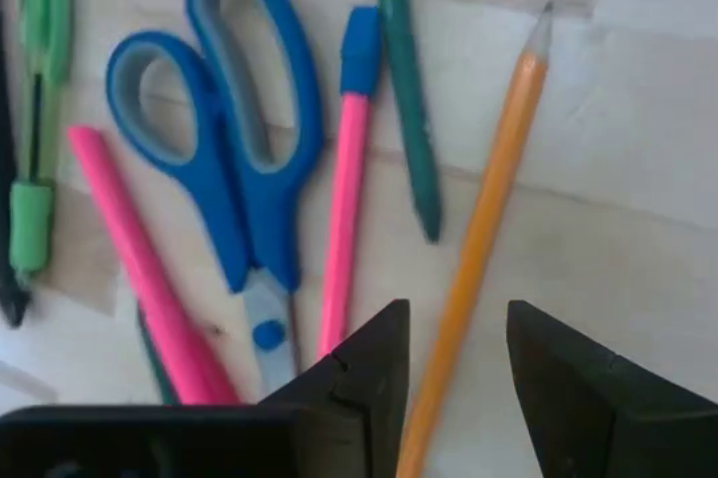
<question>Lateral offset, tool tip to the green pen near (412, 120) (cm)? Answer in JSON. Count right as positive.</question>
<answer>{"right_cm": -1.2}</answer>
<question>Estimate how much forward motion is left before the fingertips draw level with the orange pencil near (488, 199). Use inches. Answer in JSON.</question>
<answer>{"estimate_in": 0.8}</answer>
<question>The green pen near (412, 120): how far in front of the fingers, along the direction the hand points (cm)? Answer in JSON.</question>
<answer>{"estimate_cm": 3.1}</answer>
